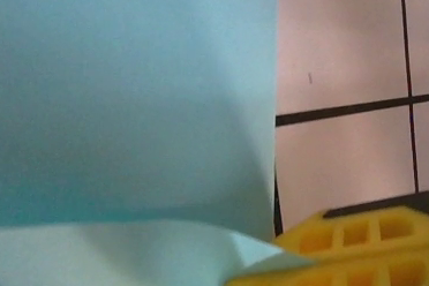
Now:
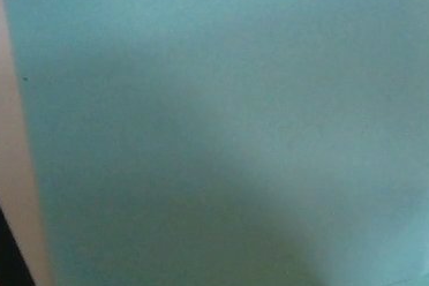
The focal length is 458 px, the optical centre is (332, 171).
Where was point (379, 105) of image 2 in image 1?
[188, 61]
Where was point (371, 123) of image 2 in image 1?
[179, 74]
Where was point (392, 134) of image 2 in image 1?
[197, 88]
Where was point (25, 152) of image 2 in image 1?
out of view
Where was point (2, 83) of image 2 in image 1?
out of view
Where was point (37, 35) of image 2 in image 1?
out of view
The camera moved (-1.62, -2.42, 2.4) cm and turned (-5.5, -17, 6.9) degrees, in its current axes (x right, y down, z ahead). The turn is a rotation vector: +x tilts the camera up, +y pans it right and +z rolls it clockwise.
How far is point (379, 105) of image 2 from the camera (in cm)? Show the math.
Same point in image 1: (188, 61)
Lens distortion: small
Without the rotation = (188, 61) rotated by (5.5, 17, -6.9) degrees = (312, 30)
Parallax in y = 30 - 105 = -75 px
Pixels from centre = 30 - 171 = -141 px
Depth = (focal length × move down - pixels from centre × move ahead) / parallax = (458 × (-2.42) - (-141) × 2.4) / (-75) = (-1108.36 - (-338.4)) / (-75) = -769.96 / (-75) = 10.3 cm
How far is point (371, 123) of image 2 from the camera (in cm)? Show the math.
Same point in image 1: (179, 74)
Lens distortion: small
Without the rotation = (179, 74) rotated by (5.5, 17, -6.9) degrees = (306, 44)
Parallax in y = 44 - 123 = -79 px
Pixels from centre = 44 - 171 = -127 px
Depth = (focal length × move down - pixels from centre × move ahead) / parallax = (458 × (-2.42) - (-127) × 2.4) / (-79) = (-1108.36 - (-304.8)) / (-79) = -803.56 / (-79) = 10.2 cm
